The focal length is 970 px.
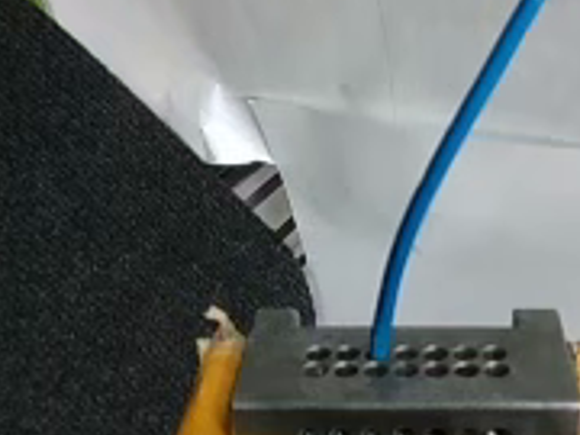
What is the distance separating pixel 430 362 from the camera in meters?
0.120

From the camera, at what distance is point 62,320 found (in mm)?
431

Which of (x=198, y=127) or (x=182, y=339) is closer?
(x=182, y=339)

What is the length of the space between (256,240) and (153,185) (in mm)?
59

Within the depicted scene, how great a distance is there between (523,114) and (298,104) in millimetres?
121

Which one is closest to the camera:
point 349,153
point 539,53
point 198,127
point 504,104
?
point 539,53

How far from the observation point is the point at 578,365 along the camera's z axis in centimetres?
12.1

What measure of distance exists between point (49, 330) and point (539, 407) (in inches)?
13.44

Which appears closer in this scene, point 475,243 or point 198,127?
point 475,243

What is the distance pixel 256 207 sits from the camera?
1.672ft

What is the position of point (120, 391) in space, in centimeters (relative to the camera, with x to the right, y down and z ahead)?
(-7.3, 7.6, 43.2)

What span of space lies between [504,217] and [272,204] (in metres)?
0.144

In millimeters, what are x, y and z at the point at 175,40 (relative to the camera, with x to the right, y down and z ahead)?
(-54, -84, 471)

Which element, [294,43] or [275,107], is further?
[275,107]

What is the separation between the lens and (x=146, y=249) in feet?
1.523

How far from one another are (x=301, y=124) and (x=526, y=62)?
13.4 centimetres

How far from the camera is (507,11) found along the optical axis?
35.0cm

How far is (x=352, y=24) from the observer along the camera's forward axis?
0.403 m

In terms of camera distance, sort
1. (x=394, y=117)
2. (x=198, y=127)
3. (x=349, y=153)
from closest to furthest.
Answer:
(x=394, y=117), (x=349, y=153), (x=198, y=127)

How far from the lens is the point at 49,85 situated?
18.86 inches

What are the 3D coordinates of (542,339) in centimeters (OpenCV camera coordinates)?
(3.2, 1.6, 12.1)

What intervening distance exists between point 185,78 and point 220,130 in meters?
0.030

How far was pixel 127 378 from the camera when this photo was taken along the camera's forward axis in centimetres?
43.6
